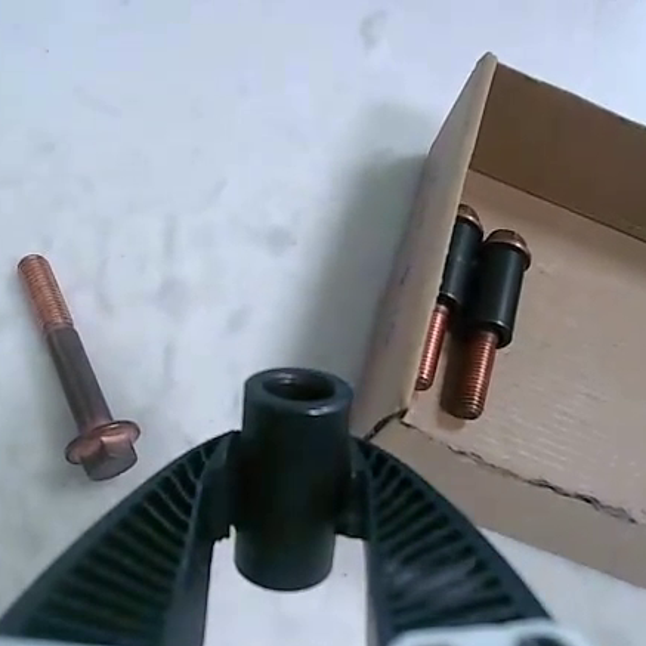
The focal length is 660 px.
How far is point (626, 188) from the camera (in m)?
0.27
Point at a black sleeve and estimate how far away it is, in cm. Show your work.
Pixel: (296, 495)
Edges: (291, 368), (291, 590)
Size in the image = 590 - 368 = 222 px
True size: about 4.1 cm
Distance from the camera = focal length * true size / size in the image = 660 * 4.1 / 222 = 12.2 cm
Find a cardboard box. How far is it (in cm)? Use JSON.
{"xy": [575, 141], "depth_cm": 25.8}
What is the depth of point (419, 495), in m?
0.11
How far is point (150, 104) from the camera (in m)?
0.27
